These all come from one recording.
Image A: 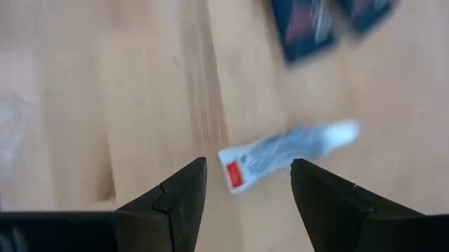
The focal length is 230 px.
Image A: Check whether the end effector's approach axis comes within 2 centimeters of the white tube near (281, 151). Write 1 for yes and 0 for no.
0
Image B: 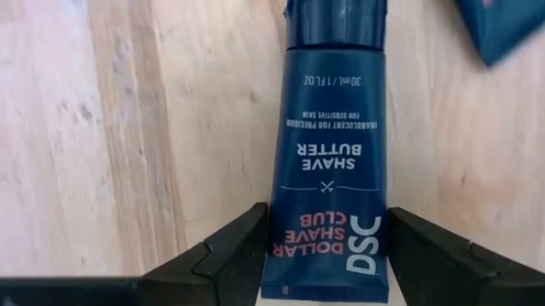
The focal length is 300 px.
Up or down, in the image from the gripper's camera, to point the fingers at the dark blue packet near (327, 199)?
Up.
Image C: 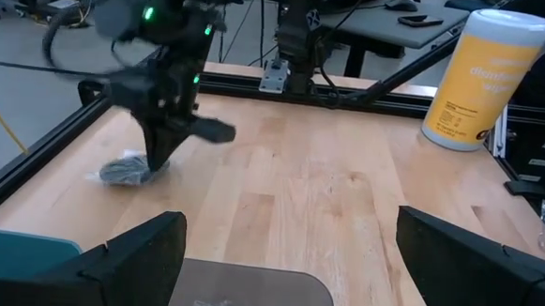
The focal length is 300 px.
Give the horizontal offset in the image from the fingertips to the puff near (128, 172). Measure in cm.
Left by 18.9 centimeters.
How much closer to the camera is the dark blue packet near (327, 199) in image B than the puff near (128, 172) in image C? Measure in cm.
31.1 centimeters.
